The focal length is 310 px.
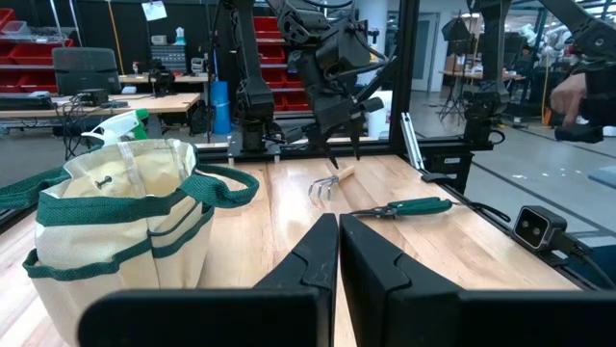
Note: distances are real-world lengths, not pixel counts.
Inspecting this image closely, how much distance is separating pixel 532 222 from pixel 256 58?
592mm

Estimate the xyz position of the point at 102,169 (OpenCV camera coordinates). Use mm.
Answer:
(-204, -7, 302)

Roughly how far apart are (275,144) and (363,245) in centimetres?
69.2

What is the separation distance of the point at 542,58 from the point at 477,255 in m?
4.47

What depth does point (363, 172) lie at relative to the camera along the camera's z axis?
69.0cm

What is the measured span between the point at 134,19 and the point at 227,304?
3843mm

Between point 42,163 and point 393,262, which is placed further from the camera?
point 42,163

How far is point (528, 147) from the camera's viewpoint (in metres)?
3.25

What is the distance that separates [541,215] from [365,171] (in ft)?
1.15

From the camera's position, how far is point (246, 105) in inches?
26.83

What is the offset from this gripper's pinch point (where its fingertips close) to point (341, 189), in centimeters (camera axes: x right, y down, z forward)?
(4.8, 0.5, 49.1)

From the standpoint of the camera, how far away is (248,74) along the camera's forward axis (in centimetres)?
67.6

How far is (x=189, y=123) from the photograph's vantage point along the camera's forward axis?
97.62 inches

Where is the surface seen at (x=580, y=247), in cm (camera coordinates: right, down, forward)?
(32.2, 8.4, 36.7)

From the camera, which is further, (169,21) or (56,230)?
(169,21)

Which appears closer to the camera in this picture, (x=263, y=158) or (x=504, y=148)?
(x=263, y=158)

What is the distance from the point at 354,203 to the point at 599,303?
51.1cm

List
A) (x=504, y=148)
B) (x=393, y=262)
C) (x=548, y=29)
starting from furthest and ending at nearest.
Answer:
(x=548, y=29)
(x=504, y=148)
(x=393, y=262)

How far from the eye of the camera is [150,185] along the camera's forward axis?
1.087ft

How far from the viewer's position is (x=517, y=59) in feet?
12.75

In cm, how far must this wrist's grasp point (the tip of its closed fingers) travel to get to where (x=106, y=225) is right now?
18.5

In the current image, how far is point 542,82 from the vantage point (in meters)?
3.77

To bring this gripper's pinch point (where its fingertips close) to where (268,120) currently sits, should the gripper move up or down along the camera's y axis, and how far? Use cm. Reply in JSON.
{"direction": "up", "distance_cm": 15.0}

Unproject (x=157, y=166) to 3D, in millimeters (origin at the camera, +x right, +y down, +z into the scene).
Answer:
(-164, -11, 332)

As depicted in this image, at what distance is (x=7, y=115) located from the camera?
1580 mm

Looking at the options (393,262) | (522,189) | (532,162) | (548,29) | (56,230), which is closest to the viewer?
(393,262)

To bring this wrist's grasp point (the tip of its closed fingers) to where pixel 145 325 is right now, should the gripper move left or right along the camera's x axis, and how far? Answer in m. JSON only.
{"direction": "left", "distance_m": 0.030}
